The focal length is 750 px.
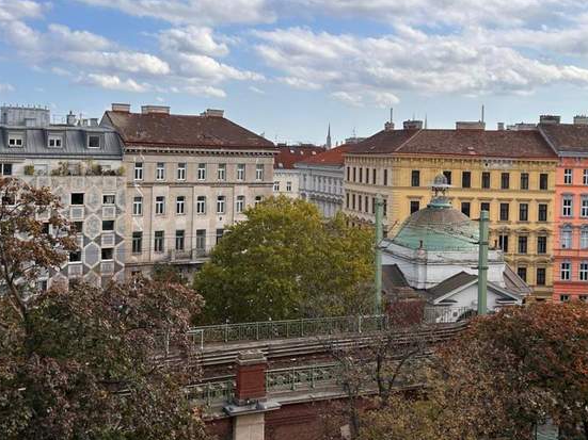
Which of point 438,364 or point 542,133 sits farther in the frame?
point 542,133

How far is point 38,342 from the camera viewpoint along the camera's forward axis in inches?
502

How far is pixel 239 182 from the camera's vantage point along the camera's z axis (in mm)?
57986

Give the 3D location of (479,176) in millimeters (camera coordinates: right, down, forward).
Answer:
(14801, -3571, 61566)

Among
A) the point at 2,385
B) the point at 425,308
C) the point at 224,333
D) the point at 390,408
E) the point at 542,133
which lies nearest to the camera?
the point at 2,385

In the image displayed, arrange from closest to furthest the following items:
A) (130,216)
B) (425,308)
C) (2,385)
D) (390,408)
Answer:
(2,385), (390,408), (425,308), (130,216)

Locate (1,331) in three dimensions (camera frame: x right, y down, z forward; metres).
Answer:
(-4.95, 1.90, 12.61)

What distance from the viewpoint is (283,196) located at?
4510 centimetres

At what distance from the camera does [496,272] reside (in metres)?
41.9

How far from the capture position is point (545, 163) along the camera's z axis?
61.4m

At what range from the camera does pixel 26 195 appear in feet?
43.3

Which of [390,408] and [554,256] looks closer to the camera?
[390,408]

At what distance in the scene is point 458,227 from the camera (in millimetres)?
42592

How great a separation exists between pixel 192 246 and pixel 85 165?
10.2 meters

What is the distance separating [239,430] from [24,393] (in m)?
10.2

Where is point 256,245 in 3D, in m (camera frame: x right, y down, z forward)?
(-1.90, 1.27, 38.06)

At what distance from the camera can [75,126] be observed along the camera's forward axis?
2094 inches

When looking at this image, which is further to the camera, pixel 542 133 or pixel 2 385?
pixel 542 133

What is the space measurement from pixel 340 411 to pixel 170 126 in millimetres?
39034

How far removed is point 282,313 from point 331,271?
3.18 metres

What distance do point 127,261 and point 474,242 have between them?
1013 inches

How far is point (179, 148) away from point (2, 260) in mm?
41711

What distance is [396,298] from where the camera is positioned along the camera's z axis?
1386 inches
